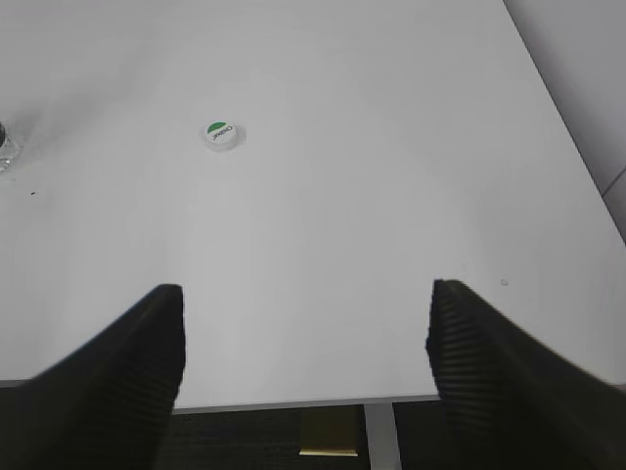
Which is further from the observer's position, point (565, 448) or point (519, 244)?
point (519, 244)

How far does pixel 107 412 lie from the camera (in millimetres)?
78

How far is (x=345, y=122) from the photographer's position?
0.48 m

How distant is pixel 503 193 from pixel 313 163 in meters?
0.17

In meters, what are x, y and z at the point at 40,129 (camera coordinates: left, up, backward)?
(0.262, 0.083, -0.462)

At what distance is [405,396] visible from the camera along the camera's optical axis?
0.34 meters

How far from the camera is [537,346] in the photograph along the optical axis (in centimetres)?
8.8

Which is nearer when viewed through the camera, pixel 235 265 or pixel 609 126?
pixel 235 265

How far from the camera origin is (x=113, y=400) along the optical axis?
0.08m

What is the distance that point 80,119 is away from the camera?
47.1cm

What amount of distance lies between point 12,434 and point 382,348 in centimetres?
31.0

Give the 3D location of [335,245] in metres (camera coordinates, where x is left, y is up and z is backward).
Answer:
(-0.017, -0.023, -0.400)

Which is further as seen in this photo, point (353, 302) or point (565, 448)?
point (353, 302)

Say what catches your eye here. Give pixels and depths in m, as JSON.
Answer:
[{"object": "cap", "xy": [222, 134], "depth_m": 0.452}]

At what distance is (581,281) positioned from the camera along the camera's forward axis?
38.7 centimetres

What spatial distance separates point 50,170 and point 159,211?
0.11 metres

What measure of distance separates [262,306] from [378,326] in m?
0.09

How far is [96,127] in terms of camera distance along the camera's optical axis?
46.6 cm
